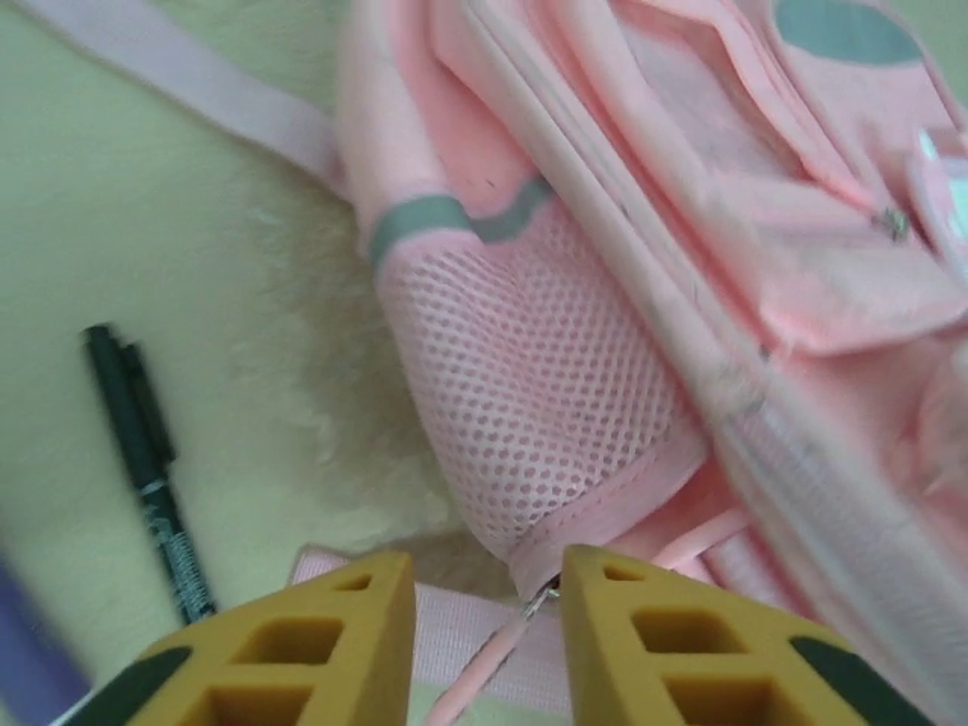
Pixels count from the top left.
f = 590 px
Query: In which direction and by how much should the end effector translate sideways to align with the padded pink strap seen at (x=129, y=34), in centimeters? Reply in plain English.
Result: Something like 11.7 cm left.
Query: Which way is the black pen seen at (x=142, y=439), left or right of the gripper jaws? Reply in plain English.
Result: Pretty sure it's left.
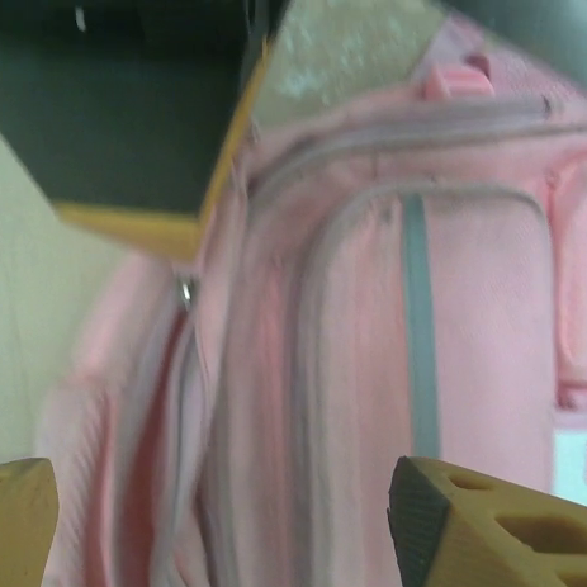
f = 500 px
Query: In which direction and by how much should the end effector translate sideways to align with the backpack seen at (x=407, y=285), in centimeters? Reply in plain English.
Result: Something like 7.6 cm right.
